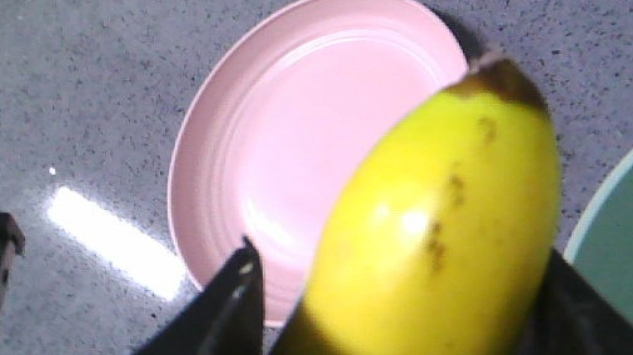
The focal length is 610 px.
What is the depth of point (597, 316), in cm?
8.3
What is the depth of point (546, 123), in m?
0.097
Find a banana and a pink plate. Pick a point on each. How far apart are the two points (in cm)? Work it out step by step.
Banana: at (394, 343), depth ≈ 8.5 cm
Pink plate: at (294, 105), depth ≈ 38.7 cm
Offset across the image ≈ 6.8 cm
Depth offset = 38.7 - 8.5 = 30.2 cm
Distance = √(offset across the image² + depth offset²) = √(6.8² + 30.2²) = 31.0 cm
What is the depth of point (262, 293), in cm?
9.5
